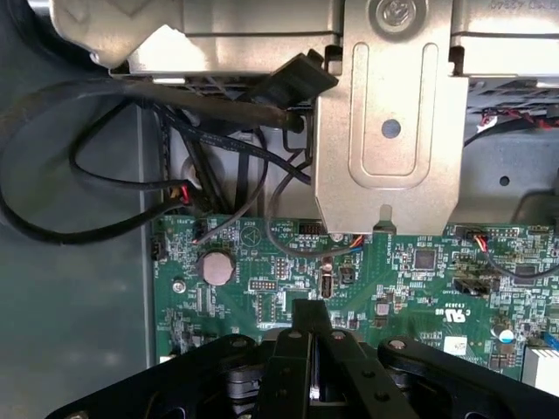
**Question:** What is the depth value of the silvery metal bracket at <388, 132>? In cm, please. Just the number.
**Answer:** 11.2

**Question:** Is the green motherboard at <410, 270> located more distant from the camera compared to pixel <507, 31>? Yes or no?
**Answer:** Yes

**Question:** depth of pixel <367, 339>
In cm, please. Just the number.
**Answer:** 20.7

**Question:** Pick the farther one: pixel <521, 107> or pixel <508, 16>.
**Answer:** pixel <521, 107>

**Question:** Estimate the distance that separates pixel <507, 31> and the green motherboard at <410, 270>. In cm, please. Just the number.
**Answer:** 13.0

